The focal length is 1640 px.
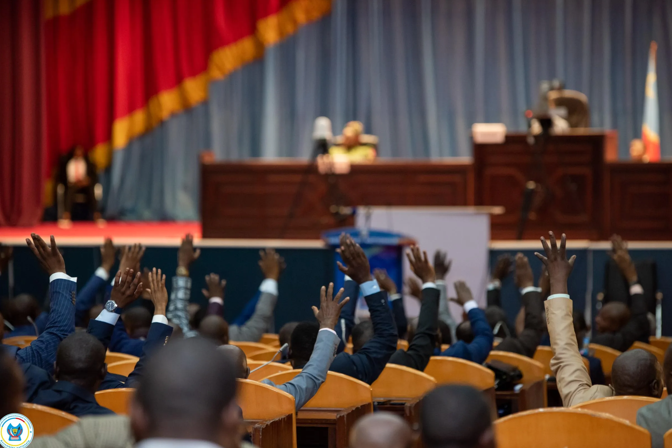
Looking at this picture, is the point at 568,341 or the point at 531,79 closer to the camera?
the point at 568,341

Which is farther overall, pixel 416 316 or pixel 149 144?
pixel 149 144

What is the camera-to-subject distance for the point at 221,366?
8.58 feet

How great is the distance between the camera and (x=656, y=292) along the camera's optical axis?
1325 centimetres

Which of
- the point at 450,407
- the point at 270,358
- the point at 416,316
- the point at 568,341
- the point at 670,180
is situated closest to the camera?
the point at 450,407

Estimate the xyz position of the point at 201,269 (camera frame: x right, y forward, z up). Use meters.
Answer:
(-1.17, 14.28, -0.40)

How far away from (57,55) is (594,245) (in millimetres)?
12405

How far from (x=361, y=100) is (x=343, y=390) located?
18.5 m

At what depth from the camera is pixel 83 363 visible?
4.62 meters

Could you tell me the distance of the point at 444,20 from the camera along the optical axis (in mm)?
23699

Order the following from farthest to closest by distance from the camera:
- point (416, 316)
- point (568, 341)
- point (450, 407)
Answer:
point (416, 316) > point (568, 341) > point (450, 407)

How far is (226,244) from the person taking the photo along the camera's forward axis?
1433 cm

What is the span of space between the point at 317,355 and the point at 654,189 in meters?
9.68

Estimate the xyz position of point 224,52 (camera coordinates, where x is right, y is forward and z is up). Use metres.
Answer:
(-1.62, 23.72, 2.48)

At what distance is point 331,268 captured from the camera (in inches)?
543

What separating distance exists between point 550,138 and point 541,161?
0.87 feet

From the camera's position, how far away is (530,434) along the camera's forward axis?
417 cm

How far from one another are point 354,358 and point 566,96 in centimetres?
1091

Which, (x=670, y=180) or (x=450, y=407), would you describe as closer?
(x=450, y=407)

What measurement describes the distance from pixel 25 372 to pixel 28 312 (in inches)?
167

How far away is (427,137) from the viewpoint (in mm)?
24007

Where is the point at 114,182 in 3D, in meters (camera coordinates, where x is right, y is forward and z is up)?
(-3.22, 23.82, 0.60)

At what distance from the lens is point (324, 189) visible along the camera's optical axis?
1501cm
